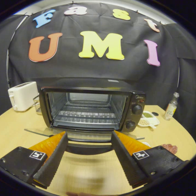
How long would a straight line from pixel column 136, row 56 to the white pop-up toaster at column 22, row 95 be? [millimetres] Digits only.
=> 859
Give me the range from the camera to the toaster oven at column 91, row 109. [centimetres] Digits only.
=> 43.0
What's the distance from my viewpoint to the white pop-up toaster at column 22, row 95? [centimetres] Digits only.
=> 36.2
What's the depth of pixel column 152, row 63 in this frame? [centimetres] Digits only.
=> 59.3
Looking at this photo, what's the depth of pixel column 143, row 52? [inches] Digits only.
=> 22.5
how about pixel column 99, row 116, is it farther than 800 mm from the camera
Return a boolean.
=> false
